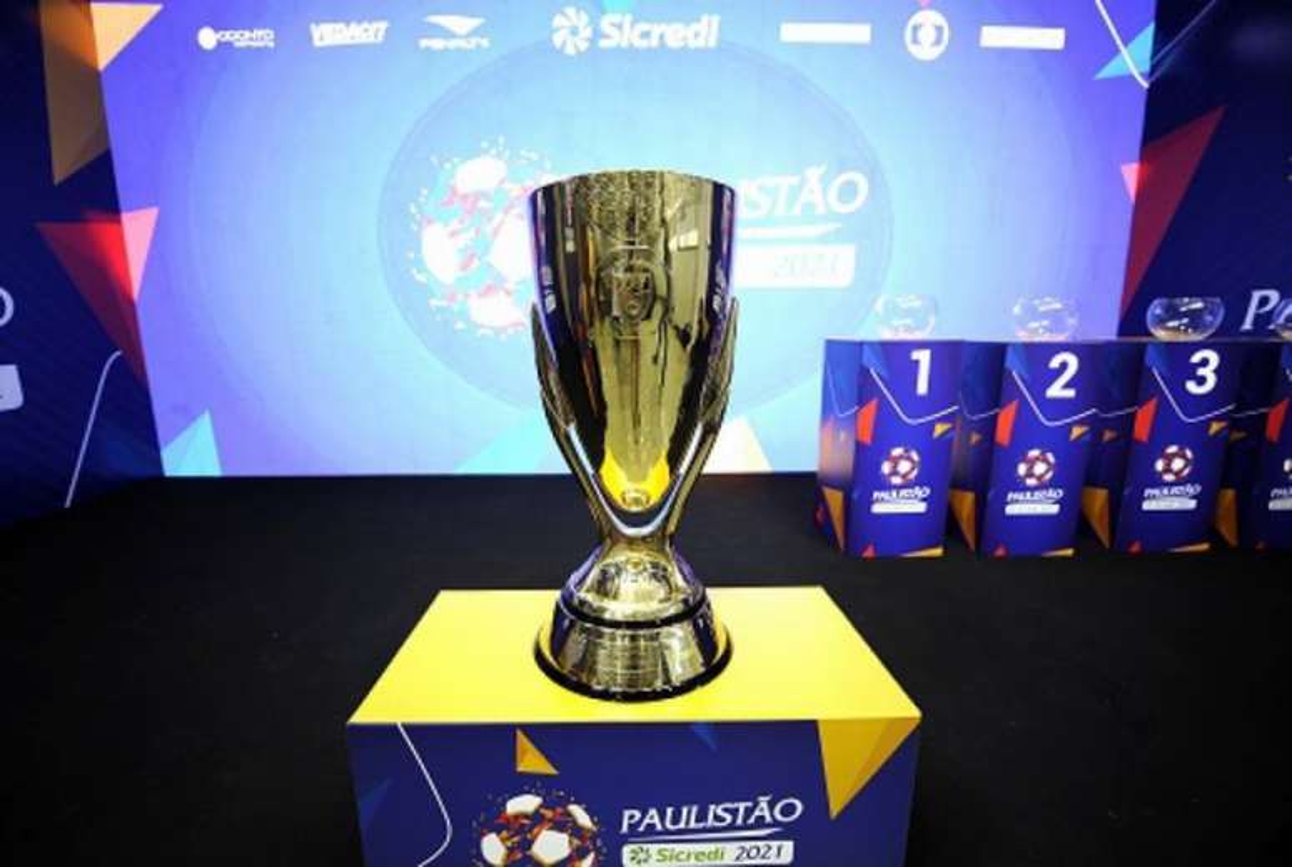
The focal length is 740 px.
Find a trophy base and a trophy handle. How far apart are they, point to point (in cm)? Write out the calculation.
Trophy base: at (633, 654), depth: about 73.9 cm
Trophy handle: at (565, 423), depth: about 77.2 cm
Difference across the image: about 24.2 cm
Depth difference = 77.2 - 73.9 = 3.3 cm
Distance = sqrt(difference across the image^2 + depth difference^2) = sqrt(24.2^2 + 3.3^2) = 24.4 cm
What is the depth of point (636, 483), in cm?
77.4
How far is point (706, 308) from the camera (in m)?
0.726
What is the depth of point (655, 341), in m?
0.715
